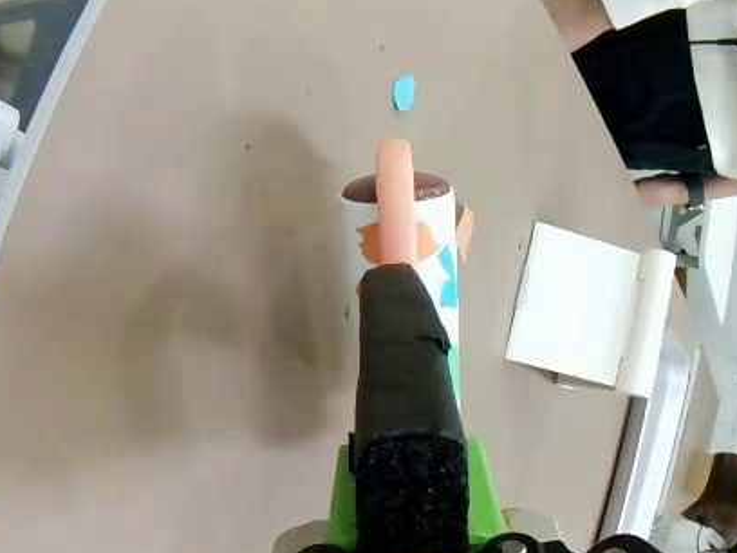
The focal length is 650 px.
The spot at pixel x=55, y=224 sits 0.18 m from the camera.
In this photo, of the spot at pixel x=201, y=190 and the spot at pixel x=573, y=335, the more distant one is the spot at pixel x=573, y=335.
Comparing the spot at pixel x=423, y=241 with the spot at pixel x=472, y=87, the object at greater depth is the spot at pixel x=472, y=87.
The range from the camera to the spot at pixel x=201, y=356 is 0.23 m.
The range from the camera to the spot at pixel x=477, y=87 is 0.37 m.
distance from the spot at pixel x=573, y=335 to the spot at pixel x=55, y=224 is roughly 0.36 m
